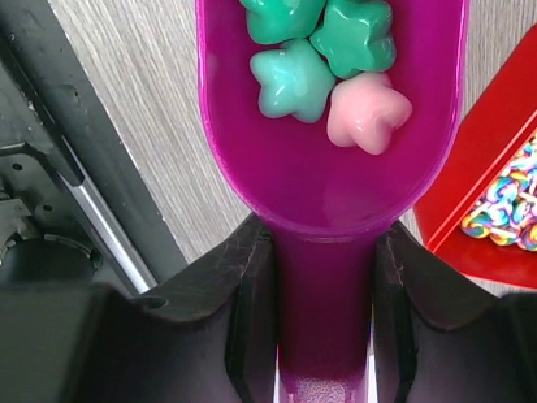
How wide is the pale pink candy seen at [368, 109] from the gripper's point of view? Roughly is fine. 2 cm
